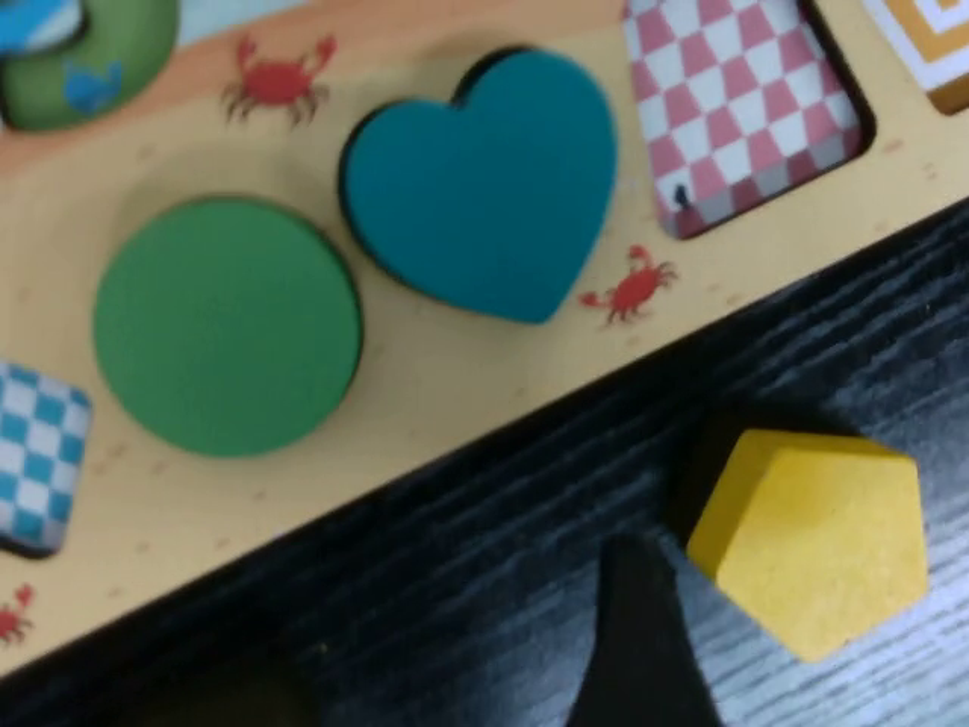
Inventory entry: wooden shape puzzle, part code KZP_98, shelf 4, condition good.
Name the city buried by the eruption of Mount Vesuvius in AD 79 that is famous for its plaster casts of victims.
Pompeii
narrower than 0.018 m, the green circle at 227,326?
no
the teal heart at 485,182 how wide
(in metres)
about 0.04 m
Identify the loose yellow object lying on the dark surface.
A pentagon-shaped block
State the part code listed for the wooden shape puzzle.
KZP_98
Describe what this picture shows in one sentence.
A wooden shape puzzle with a green circle and a teal heart in place sits on a dark surface, with a yellow pentagon block lying beside it.
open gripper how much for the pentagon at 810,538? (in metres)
about 0.04 m
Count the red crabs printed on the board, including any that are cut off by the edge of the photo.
Three
